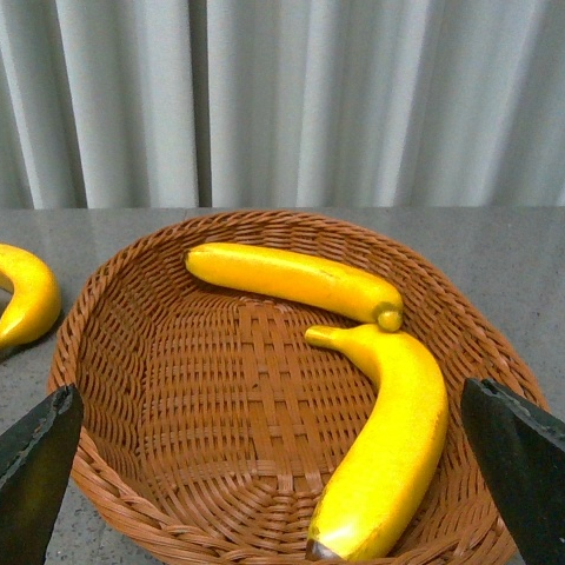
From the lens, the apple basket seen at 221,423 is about 28.6 cm away.
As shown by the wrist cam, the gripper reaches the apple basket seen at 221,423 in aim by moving down.
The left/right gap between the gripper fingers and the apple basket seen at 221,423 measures 0.6 cm left.
